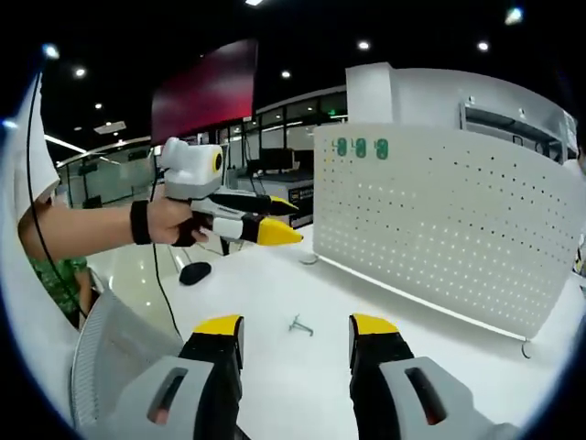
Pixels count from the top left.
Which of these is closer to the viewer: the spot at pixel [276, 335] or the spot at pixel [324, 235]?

Closer: the spot at pixel [276, 335]

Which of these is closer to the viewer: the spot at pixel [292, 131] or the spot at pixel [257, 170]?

Closer: the spot at pixel [257, 170]

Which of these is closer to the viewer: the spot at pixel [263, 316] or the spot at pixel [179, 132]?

Closer: the spot at pixel [263, 316]

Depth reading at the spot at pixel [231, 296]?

Depth: 40.6 centimeters.

